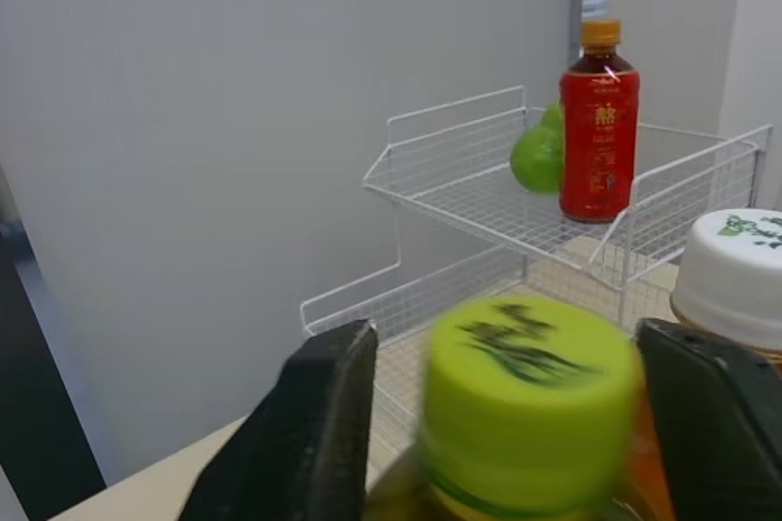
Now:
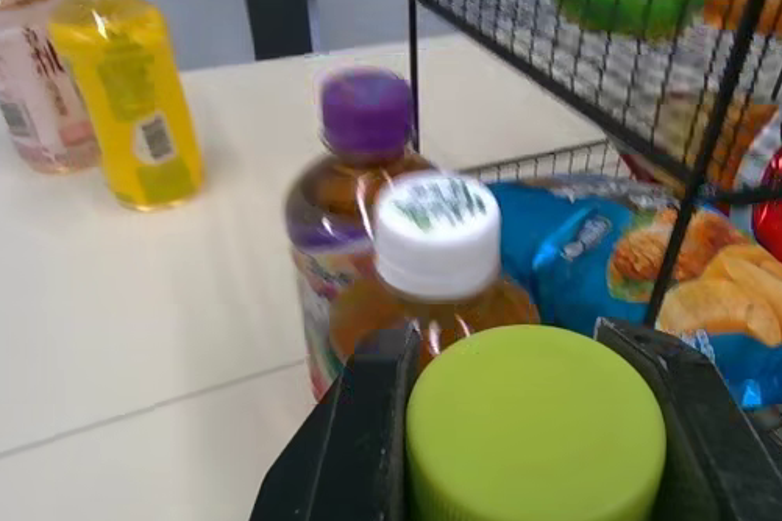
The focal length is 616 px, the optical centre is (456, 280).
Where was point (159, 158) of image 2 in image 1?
out of view
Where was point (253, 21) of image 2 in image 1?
[10, 448]
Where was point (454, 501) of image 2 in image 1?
moved
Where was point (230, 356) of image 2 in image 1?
out of view
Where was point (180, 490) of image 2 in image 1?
out of view
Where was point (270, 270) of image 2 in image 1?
out of view
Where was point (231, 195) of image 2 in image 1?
out of view
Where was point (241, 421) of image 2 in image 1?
out of view
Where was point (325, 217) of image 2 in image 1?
out of view
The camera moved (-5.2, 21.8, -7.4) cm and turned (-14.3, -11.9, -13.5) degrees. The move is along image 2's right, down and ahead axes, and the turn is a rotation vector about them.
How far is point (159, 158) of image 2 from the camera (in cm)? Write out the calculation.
Match in image 1: out of view, so can't triangulate
Estimated depth: about 37.9 cm
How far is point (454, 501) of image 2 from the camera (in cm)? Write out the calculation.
Match in image 1: it moved, so can't triangulate
Estimated depth: about 6.4 cm
